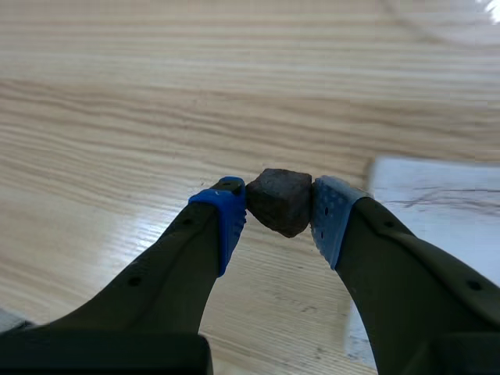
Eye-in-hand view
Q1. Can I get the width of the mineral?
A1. The real-world width of the mineral is close to 2.9 cm.

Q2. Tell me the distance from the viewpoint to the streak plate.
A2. In camera coordinates, the streak plate has a depth of 12.1 cm.

